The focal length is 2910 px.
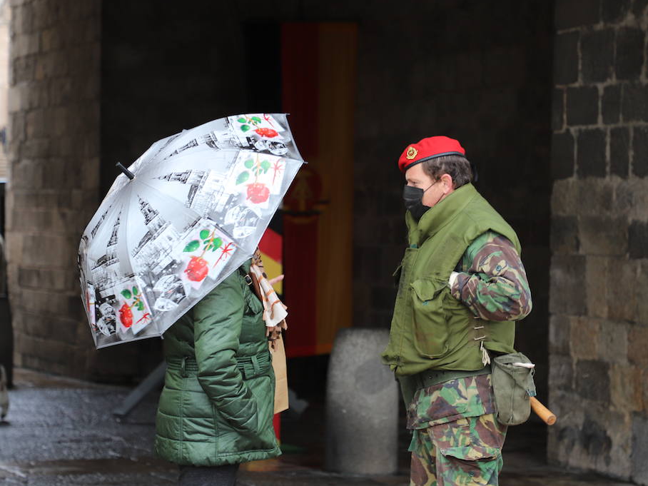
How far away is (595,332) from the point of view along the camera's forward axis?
656 inches

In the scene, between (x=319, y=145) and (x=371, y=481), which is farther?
(x=319, y=145)

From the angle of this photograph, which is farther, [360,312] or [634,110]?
[360,312]

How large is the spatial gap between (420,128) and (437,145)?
53.5ft

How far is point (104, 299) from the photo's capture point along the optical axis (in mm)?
8747

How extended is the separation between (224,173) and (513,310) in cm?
96

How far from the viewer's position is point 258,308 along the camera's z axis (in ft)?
29.2

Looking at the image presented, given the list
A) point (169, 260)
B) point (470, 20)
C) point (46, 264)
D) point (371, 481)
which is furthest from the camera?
point (46, 264)

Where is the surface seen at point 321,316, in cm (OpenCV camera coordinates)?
(-2, 66, 2611)

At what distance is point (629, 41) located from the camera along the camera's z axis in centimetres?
1614

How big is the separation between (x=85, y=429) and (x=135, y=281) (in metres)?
11.9

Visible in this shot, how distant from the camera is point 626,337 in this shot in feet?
53.0

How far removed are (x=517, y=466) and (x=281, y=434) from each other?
3018mm

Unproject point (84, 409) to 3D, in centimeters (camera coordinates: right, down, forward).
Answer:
(-188, 130, 2286)

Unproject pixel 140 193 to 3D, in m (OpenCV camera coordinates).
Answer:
(-0.56, -0.15, 8.83)

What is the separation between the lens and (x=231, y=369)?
8446 mm

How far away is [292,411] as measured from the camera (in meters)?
19.6

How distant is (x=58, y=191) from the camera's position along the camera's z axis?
2912 centimetres

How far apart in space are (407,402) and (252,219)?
861 mm

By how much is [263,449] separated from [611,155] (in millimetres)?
7872

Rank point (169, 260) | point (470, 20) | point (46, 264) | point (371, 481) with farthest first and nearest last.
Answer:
point (46, 264)
point (470, 20)
point (371, 481)
point (169, 260)

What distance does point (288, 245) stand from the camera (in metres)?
25.5

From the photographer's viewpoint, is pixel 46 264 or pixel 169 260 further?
pixel 46 264
